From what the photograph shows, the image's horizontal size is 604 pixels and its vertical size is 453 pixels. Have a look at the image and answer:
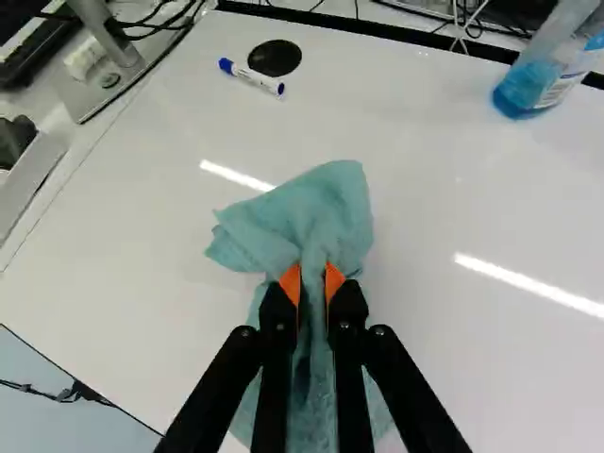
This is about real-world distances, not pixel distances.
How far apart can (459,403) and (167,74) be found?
59.7 cm

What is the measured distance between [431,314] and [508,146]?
0.24 metres

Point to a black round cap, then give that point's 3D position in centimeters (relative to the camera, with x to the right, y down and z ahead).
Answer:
(275, 57), at (-5.6, -29.6, 37.0)

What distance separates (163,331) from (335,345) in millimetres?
216

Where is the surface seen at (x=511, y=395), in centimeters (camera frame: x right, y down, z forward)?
(18.6, 14.8, 19.9)

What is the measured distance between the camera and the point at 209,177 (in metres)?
0.30

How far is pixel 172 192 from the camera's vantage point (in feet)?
0.98

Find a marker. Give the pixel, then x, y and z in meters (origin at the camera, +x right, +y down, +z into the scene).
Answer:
[253,77], at (-0.085, -0.240, 0.341)

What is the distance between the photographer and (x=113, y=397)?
221mm

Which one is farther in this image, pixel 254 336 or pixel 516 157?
pixel 516 157

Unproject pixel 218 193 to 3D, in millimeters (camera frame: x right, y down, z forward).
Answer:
(-118, -53, 292)

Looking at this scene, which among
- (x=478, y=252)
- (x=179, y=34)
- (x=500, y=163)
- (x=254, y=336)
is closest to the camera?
(x=254, y=336)

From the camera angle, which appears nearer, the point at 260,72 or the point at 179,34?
the point at 260,72

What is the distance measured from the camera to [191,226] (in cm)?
28.0

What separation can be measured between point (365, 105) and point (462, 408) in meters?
0.37

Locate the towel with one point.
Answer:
(321, 202)

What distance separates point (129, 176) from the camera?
0.31m

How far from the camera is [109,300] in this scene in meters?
0.26

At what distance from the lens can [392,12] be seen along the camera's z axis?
378 mm

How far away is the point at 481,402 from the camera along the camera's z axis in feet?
0.65
